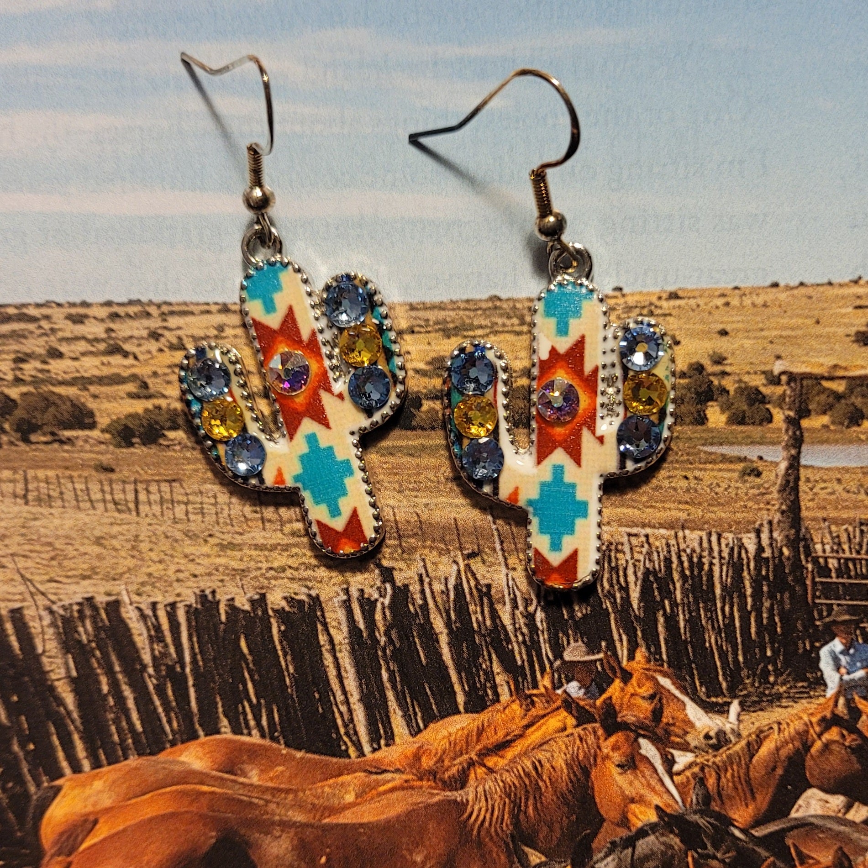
| the cactus-shaped earring at (x=566, y=399) long side | 5.4 cm |
| distance between the cactus-shaped earring at (x=566, y=399) and the pair of dangle earrings at (x=370, y=384) | 2.1 cm |
| the cactus-shaped earring at (x=566, y=399) span across | 2.4 cm |
| the pair of dangle earrings at (x=370, y=384) est. width | 5.2 cm |
| length of the silver ear wire hook at (x=255, y=155) | 2.0 cm |
